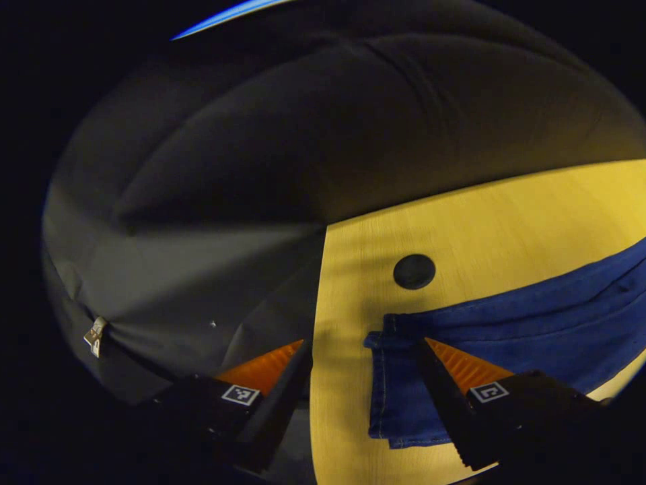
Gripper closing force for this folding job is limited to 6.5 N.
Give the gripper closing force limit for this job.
6.5 N
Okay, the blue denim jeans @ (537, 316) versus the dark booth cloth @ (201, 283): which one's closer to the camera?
The blue denim jeans.
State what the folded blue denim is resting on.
the pale wooden tabletop
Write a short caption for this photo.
Robot gripper over folded denim on a wooden table
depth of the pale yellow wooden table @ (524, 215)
0.183m.
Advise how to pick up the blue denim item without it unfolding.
pinch all the folded layers together and lift slowly
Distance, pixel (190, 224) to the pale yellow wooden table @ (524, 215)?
0.459m.
